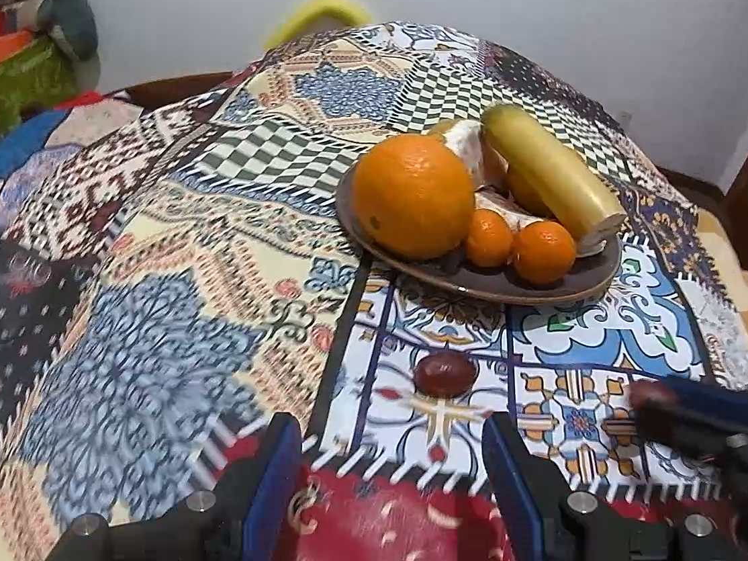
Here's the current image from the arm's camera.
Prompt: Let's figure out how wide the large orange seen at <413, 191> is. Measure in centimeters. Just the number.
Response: 6.1

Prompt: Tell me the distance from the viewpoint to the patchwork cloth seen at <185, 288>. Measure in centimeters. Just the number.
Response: 19.0

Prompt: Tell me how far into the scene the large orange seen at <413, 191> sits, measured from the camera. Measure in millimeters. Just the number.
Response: 185

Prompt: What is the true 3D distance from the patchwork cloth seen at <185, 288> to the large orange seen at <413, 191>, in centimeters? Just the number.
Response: 12.2

